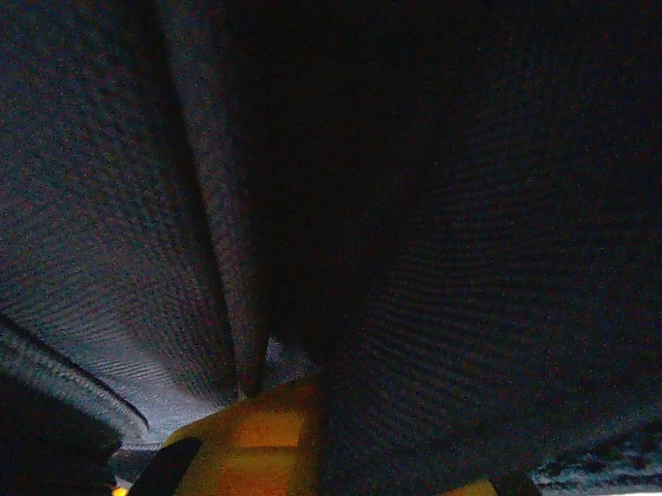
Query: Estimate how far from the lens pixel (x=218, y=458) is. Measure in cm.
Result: 5.8 cm
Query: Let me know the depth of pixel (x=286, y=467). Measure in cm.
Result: 5.8 cm
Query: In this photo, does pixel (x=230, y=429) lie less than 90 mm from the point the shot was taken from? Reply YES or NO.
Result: YES
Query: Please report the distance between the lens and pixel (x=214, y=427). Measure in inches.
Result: 2.6 in
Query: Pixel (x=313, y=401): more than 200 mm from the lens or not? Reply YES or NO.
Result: NO
